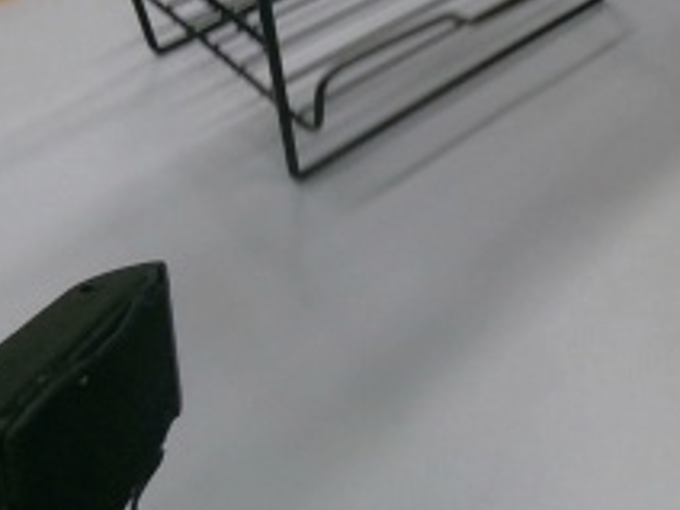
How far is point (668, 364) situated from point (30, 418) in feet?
0.676

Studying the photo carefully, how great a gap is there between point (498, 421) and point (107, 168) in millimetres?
179

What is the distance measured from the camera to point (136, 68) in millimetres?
321

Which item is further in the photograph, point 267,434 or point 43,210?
point 43,210

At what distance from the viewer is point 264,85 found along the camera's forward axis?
304 mm

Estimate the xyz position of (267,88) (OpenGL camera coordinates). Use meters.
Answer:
(-0.030, 0.072, -0.303)

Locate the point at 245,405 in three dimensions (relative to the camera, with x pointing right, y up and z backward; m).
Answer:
(-0.029, -0.046, -0.218)

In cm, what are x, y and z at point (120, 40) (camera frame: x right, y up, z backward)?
(-10.2, 10.0, -33.4)

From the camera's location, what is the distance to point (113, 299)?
0.271 ft

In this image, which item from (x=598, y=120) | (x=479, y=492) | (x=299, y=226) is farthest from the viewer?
(x=598, y=120)

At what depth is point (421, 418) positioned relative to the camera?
213 mm

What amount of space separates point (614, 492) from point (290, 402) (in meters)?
0.100

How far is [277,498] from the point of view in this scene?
0.658 ft

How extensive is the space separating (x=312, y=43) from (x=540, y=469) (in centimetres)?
21.9

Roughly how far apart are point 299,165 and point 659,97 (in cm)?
16.3

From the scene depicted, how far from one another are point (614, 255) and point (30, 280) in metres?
0.207

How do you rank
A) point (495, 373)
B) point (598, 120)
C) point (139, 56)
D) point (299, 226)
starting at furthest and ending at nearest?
point (139, 56), point (598, 120), point (299, 226), point (495, 373)

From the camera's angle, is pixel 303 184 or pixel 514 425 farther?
pixel 303 184

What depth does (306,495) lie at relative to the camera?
20.0cm

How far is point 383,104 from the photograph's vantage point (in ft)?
0.983

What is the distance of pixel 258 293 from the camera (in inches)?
9.59

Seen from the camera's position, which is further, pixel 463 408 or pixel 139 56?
pixel 139 56

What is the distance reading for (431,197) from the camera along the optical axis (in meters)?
0.266
